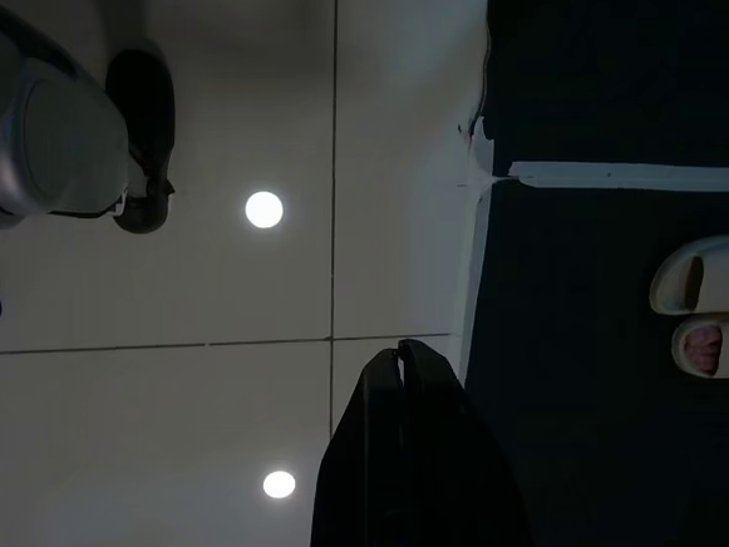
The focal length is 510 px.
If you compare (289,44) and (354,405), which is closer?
(354,405)

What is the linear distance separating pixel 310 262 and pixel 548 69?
370 millimetres

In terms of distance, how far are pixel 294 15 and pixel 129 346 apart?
440 mm

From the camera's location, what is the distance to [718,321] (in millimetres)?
695

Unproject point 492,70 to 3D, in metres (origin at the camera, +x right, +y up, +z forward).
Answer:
(0.149, 0.236, 0.592)

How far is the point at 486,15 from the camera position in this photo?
584mm

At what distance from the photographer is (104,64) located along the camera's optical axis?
515mm

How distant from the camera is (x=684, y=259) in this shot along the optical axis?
2.221 feet

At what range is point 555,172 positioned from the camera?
0.64 m

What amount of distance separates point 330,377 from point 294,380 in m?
0.05

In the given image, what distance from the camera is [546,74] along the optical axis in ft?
2.01

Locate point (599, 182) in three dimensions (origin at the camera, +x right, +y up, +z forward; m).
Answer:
(0.302, 0.117, 0.657)

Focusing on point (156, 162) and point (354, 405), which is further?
point (156, 162)

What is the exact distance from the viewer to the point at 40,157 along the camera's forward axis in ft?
0.80

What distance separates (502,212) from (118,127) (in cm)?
45.7

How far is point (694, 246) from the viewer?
681 mm

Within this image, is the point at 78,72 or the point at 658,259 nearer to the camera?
the point at 78,72

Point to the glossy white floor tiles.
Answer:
[205,390]
